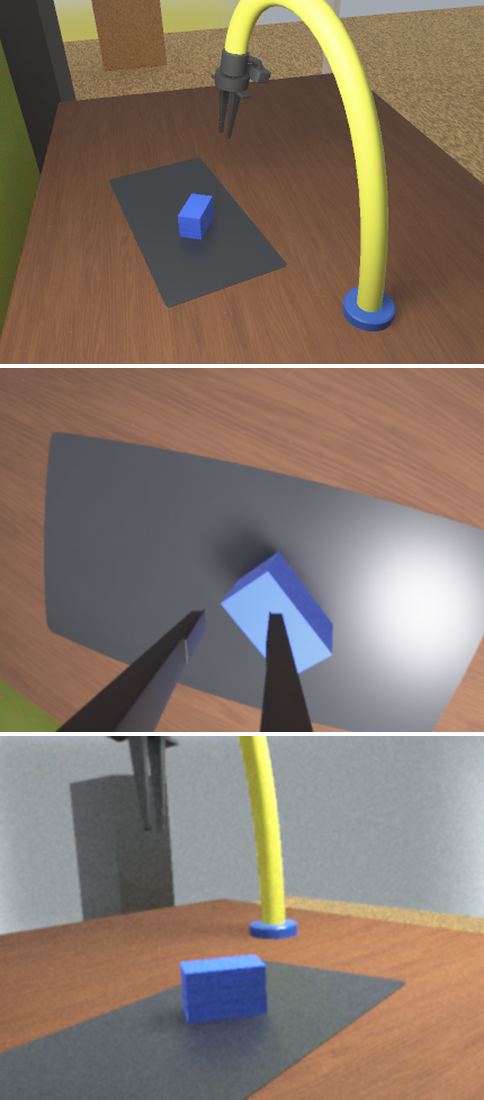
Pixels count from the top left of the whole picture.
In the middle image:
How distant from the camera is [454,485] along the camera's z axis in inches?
10.99

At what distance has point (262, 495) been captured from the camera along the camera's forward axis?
0.323 metres

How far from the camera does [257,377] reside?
297 millimetres

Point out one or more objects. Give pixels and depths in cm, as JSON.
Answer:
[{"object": "block", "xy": [284, 599], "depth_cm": 28.4}]

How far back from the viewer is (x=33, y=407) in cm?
35.9

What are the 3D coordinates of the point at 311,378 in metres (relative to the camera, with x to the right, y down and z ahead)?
(0.057, -0.146, 0.286)

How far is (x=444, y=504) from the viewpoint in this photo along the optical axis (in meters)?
0.286

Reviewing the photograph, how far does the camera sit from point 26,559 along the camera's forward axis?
1.368 feet

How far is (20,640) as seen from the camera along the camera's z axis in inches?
18.26

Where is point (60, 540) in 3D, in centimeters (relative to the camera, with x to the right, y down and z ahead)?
(-21.2, -1.2, 39.2)

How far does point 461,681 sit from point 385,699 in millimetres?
85

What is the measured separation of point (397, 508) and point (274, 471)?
112 mm

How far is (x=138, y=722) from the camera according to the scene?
0.067m
